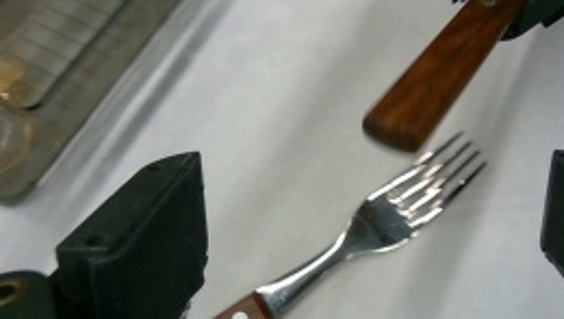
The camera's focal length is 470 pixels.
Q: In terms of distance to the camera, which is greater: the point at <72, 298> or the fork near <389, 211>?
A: The fork near <389, 211>.
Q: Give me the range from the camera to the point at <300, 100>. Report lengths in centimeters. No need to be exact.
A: 22 cm.
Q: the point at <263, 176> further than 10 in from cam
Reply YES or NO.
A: NO.
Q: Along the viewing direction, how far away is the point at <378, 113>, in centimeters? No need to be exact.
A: 12 cm.
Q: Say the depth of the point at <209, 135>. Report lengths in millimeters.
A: 220 mm.
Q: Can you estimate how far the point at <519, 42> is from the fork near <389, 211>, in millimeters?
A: 112 mm.
